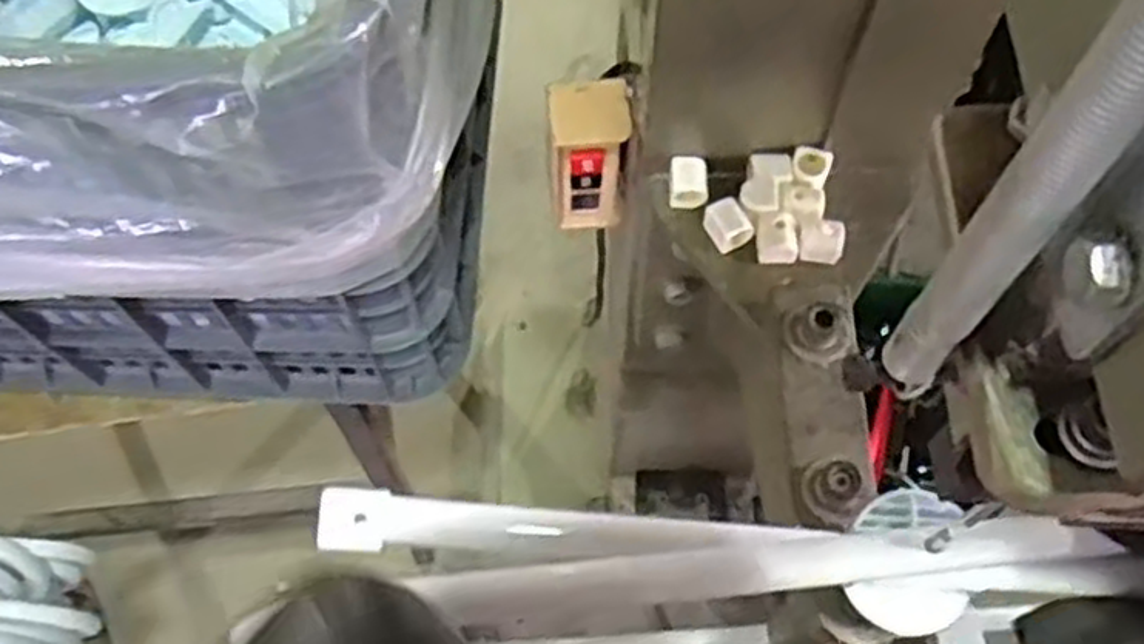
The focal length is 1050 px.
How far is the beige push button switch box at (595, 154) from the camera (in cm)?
67.9
